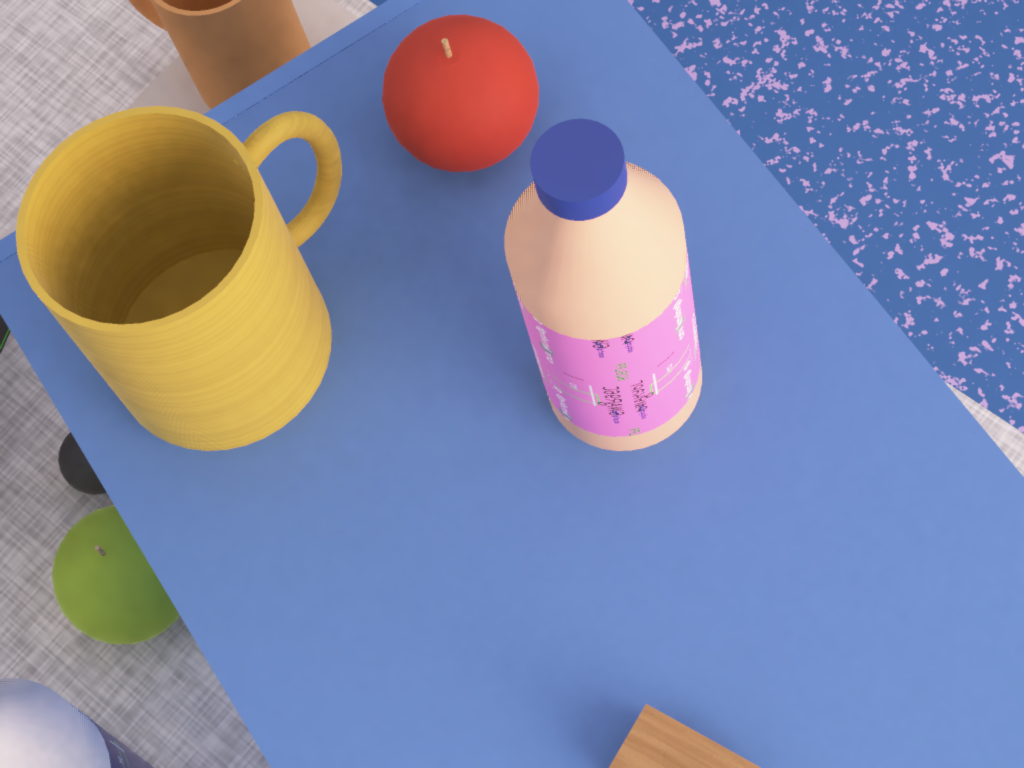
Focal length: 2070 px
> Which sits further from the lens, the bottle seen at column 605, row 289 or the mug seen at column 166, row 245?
The mug
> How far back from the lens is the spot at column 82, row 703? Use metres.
1.103 metres
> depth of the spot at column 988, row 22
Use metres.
2.156 metres
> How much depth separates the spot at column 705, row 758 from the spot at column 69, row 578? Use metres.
0.332 metres
